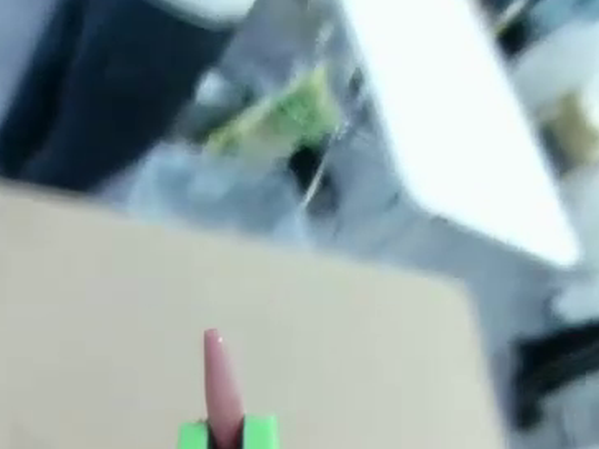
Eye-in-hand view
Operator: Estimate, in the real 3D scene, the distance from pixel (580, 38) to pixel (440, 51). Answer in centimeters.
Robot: approx 356.1 centimeters
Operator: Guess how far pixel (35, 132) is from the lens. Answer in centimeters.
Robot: Estimated at 118.8 centimeters.
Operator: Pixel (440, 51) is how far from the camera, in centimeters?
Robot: Close to 116.0 centimeters.
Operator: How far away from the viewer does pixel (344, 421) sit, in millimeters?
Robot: Maybe 533 millimeters.
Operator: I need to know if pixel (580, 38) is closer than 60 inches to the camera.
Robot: Nope
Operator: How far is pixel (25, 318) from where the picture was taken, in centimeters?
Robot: About 36.5 centimeters from the camera.
